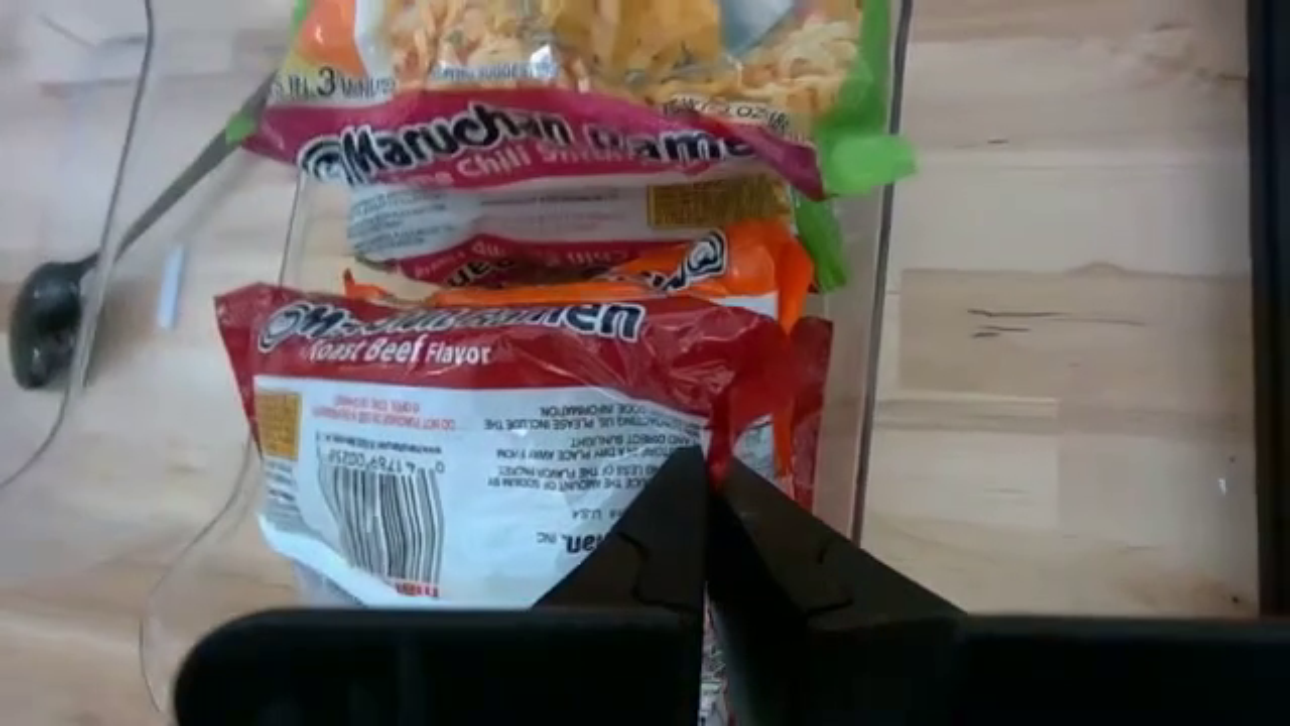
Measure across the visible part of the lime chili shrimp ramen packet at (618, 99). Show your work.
True size ≈ 12.7 cm
Edges: (271, 99), (885, 99)
Size in pixels = 885 - 271 = 614 px
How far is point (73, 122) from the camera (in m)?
0.329
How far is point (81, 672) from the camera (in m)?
0.289
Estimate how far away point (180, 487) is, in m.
0.290
